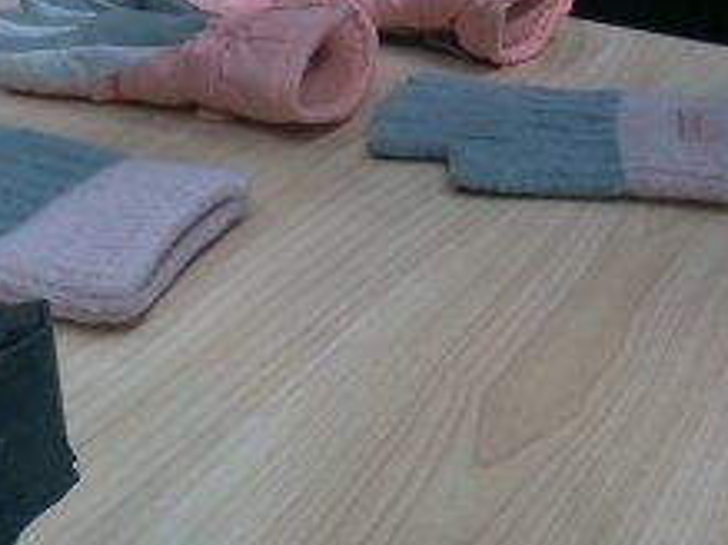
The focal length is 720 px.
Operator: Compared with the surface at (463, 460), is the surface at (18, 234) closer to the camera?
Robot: Nope
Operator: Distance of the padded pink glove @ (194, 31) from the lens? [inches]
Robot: 12.7 inches
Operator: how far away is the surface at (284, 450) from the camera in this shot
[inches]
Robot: 6.6 inches
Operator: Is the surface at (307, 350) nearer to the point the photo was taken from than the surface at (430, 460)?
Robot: Nope
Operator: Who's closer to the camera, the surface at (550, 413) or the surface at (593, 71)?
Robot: The surface at (550, 413)
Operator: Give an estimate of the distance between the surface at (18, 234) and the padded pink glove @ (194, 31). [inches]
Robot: 5.6 inches
